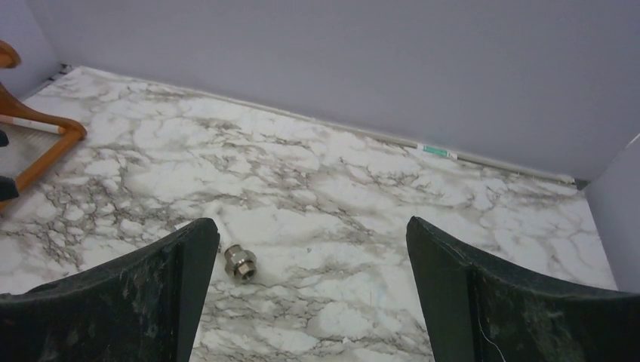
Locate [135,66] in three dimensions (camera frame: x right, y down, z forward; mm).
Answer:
(-415, -259, 723)

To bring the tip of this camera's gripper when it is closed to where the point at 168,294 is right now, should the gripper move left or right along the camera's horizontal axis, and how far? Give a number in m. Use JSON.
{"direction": "left", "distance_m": 0.043}

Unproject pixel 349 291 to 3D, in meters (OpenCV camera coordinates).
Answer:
(0.038, 0.148, 0.446)

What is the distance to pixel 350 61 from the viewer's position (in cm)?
59.7

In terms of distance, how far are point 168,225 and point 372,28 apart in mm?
454

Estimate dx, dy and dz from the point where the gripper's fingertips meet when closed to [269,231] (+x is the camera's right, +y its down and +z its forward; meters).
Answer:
(-0.075, 0.055, 0.349)

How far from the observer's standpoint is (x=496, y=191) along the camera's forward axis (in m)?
0.597

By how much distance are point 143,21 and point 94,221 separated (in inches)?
16.00

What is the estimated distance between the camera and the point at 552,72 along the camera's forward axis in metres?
0.525

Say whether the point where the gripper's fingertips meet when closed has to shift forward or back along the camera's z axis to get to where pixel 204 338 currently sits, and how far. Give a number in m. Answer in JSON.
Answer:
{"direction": "forward", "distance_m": 0.243}

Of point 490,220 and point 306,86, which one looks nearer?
point 490,220

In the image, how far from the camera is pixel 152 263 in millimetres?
94

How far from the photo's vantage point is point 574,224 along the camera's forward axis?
56.0cm

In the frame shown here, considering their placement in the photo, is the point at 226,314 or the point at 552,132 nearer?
the point at 226,314

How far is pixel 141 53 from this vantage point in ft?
2.279

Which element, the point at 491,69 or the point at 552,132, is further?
the point at 552,132

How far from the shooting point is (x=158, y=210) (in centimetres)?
50.6

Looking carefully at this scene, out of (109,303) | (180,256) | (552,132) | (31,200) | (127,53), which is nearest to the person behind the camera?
(109,303)

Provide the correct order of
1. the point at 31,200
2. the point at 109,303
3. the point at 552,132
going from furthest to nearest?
1. the point at 552,132
2. the point at 31,200
3. the point at 109,303

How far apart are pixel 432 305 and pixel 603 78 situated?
0.608 m

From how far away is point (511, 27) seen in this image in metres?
0.493

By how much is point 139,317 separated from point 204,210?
0.447m

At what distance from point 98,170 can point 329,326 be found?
17.95 inches

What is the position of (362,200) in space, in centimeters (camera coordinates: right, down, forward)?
(6.9, 3.0, 55.3)

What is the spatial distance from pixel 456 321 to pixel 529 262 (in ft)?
1.647

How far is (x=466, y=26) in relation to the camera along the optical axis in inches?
19.99

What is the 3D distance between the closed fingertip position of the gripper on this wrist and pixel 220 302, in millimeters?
329
